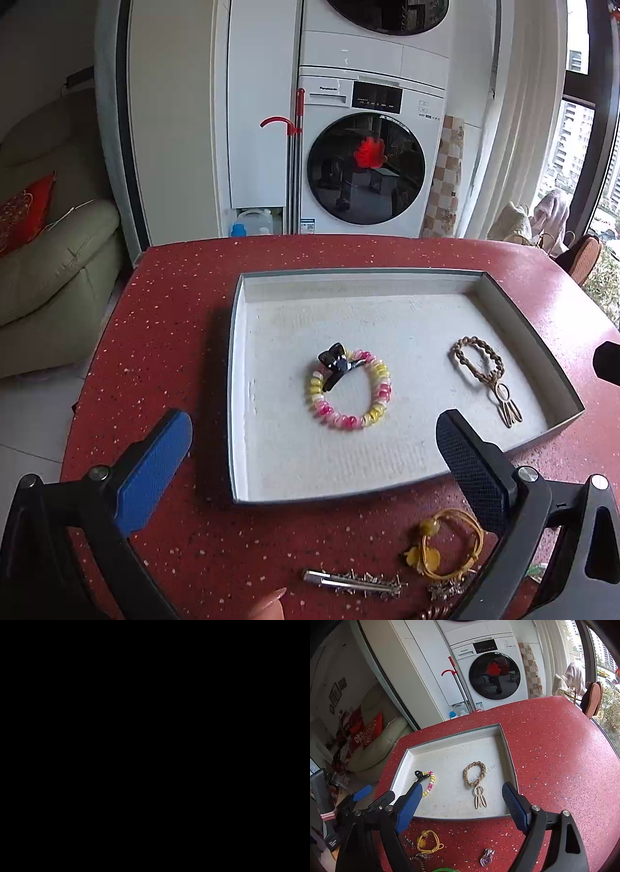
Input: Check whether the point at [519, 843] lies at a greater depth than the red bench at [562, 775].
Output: no
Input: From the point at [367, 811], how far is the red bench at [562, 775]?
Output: 33.1 cm
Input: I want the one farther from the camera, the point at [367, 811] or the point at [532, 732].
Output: the point at [532, 732]
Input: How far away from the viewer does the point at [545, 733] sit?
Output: 24.4 cm
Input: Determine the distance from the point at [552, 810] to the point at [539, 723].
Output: 23.2 cm
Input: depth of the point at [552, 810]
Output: 13.8 cm
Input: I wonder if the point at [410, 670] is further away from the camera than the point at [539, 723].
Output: yes
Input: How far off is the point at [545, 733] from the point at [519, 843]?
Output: 25.2 cm
